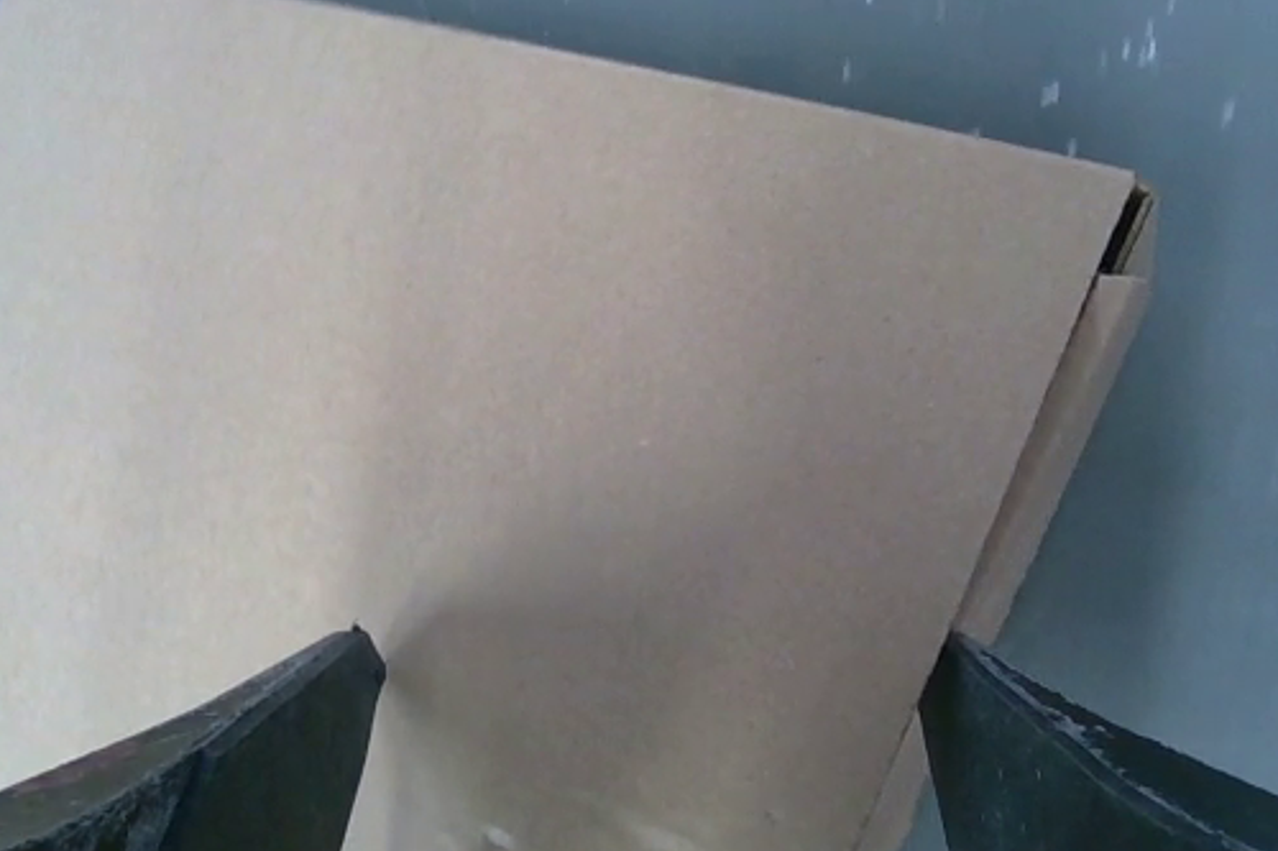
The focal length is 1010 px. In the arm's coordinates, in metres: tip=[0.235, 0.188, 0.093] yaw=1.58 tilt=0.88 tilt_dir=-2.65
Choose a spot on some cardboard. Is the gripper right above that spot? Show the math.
Cardboard: pixel (282, 320)
Spot straight below the gripper: (647, 650)
Error right in the image: about -0.074 m
Error up in the image: about 0.051 m
Image right, in the arm's axes = (cos(yaw), sin(yaw)) = (cos(1.58), sin(1.58)) = (-0.009, 1.000)
Image up, in the arm's axes = (-sin(yaw), cos(yaw)) = (-1.000, -0.009)
Move = error right * image right + error up * image up = -0.074 * (-0.009, 1.000) + 0.051 * (-1.000, -0.009) = (-0.050, -0.074) m
Target = tip + move = (0.235, 0.188) + (-0.050, -0.074) = (0.185, 0.114) m
Length of the move = sqrt((-0.050)^2 + (-0.074)^2) = 0.089 m
Lined up (within 0.02 m)? 0.089 >= 0.02, so no
